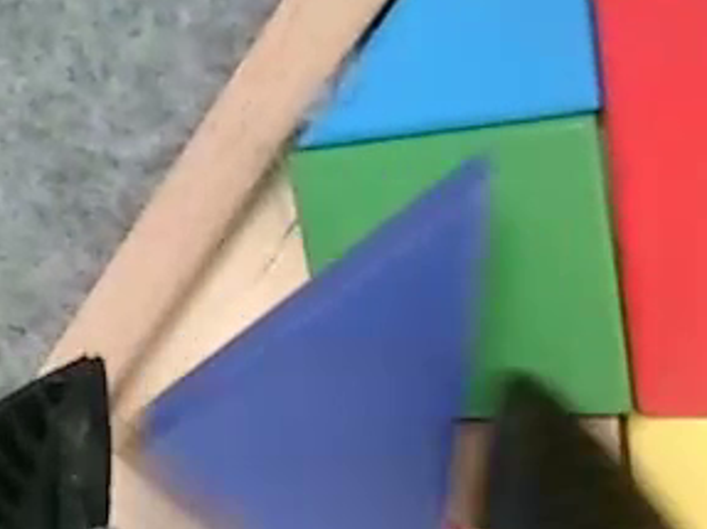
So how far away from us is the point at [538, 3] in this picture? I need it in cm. 12.9 cm
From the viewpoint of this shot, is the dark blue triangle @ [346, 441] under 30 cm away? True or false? True
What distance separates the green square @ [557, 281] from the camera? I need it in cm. 14.1 cm
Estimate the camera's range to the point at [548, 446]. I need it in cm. 11.5 cm
